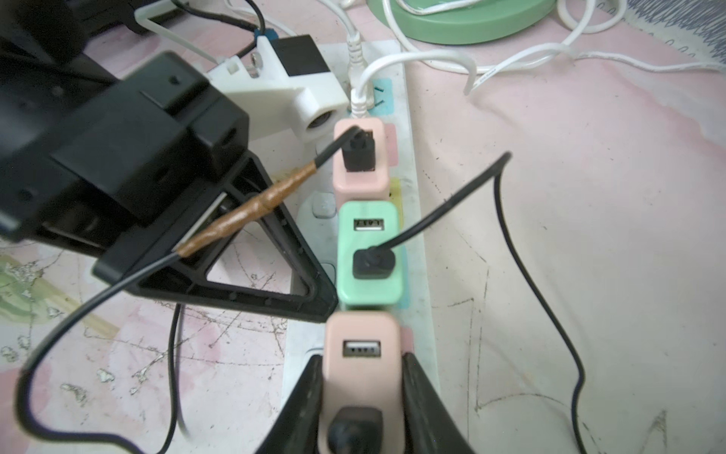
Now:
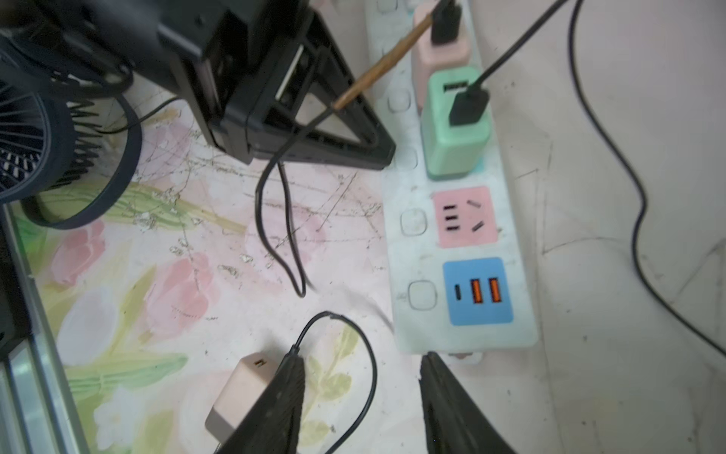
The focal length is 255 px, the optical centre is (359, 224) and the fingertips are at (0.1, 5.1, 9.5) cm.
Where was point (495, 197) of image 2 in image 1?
[419, 342]
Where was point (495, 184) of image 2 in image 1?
[420, 324]
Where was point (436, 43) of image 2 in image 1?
[349, 170]
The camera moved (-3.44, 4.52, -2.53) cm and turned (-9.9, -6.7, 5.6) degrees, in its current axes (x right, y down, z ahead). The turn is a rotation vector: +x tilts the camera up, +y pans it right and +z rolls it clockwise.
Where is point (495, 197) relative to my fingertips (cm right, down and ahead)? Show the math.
Same point in image 1: (419, 342)
Lens distortion: small, but non-square pixels can throw off triangulation
Depth ≈ 15.5 cm
Right of the camera = (x - centre x) · depth / focal length = (495 - 359) · 15.5 / 255 = 8.3 cm
Down from the camera = (y - centre y) · depth / focal length = (197 - 224) · 15.5 / 255 = -1.6 cm
From the fingertips = (right, down, depth) - fingertips = (8.3, -1.6, 15.5) - (0.1, 5.1, 9.5) = (8.2, -6.7, 6.0) cm
Between the fingers? no
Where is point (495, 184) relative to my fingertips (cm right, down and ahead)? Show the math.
Same point in image 1: (420, 324)
Lens distortion: small, but non-square pixels can throw off triangulation
Depth ≈ 15.7 cm
Right of the camera ≈ 8.5 cm
Down from the camera ≈ -2.3 cm
From the fingertips = (right, down, depth) - fingertips = (8.5, -2.3, 15.7) - (0.1, 5.1, 9.5) = (8.4, -7.4, 6.2) cm
Between the fingers? no
